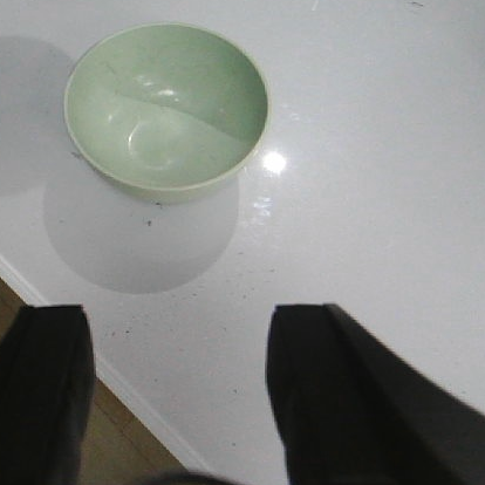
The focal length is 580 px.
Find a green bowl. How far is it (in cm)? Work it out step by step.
Location: (165, 101)
Opposite edges: (93, 47), (238, 168)
Size in pixels = √((238 − 93)² + (168 − 47)²) = 189 px
True size ≈ 12.4 cm
Depth = focal length × true size / size in pixels = 580 × 12.4 / 189 = 38.1 cm
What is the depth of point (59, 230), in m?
0.39
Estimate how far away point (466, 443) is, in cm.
7.2
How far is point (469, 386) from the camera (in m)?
0.35
